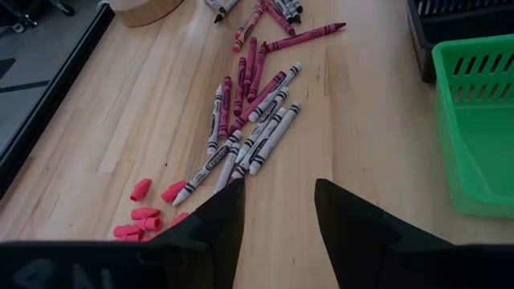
**Question:** A gripper heading camera-left to come level with the pinkish crayon @ column 318, row 32 halts here. Which error is this, stopped short or overshot?
**Answer:** overshot

**Question:** If the goal is to get the green tray @ column 474, row 61 farther from the photo's vertical midline, should I tap its right or left side?
**Answer:** left

**Question:** After rotating the image 180 degrees, would the white crayon @ column 259, row 159 be shown lower than the pinkish crayon @ column 318, row 32?
**Answer:** no

**Question:** After rotating the image 180 degrees, would the pinkish crayon @ column 318, row 32 be shown higher than the white crayon @ column 259, row 159?
**Answer:** no

